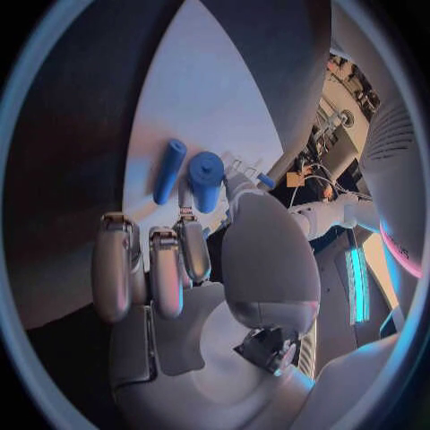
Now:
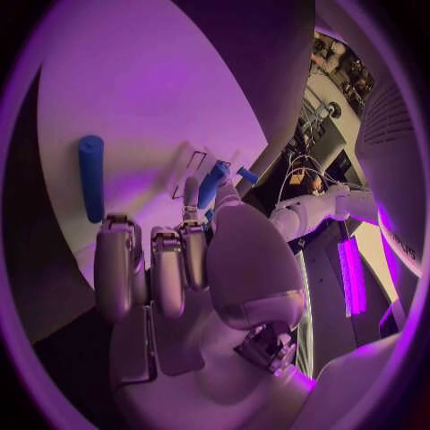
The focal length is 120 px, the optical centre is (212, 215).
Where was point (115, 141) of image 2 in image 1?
[186, 145]
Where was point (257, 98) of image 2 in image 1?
[279, 118]
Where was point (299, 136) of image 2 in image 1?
[312, 144]
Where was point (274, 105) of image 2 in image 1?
[292, 121]
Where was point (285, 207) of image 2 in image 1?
[297, 211]
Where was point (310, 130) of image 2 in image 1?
[323, 138]
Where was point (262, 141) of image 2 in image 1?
[280, 150]
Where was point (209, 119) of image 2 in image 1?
[245, 136]
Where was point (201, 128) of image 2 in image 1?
[239, 142]
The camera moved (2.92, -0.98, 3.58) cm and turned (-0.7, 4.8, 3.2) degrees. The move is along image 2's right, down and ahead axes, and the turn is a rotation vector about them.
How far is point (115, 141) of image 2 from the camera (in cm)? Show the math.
Same point in image 1: (186, 145)
Lens distortion: too large to triangulate
Depth ~ 5.6 cm
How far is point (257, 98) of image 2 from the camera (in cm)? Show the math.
Same point in image 1: (279, 118)
Lens distortion: too large to triangulate
Depth ~ 12.3 cm
